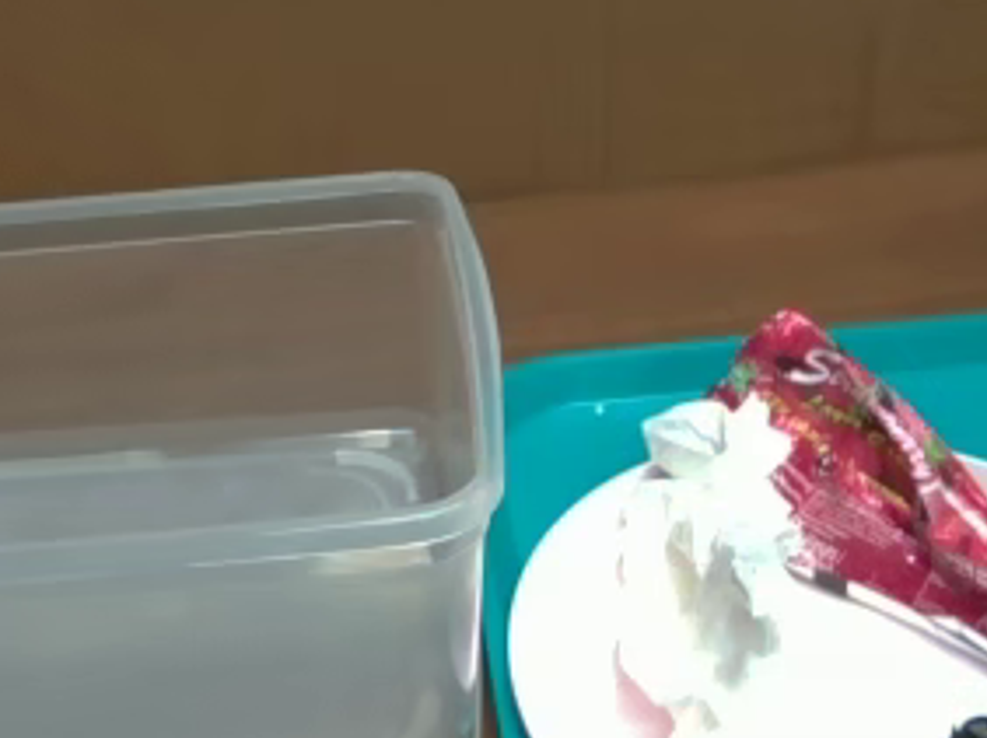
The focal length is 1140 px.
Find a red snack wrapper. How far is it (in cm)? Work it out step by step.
Position in the image: (908, 536)
Opposite edges: (861, 585), (964, 471)
Apparent size = sqrt((964 - 861)^2 + (585 - 471)^2) = 154 px
Physical size ≈ 4.5 cm
Depth = focal length * physical size / apparent size = 1140 * 4.5 / 154 = 33.3 cm
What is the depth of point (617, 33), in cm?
58.3
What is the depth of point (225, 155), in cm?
60.6
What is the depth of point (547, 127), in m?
0.61
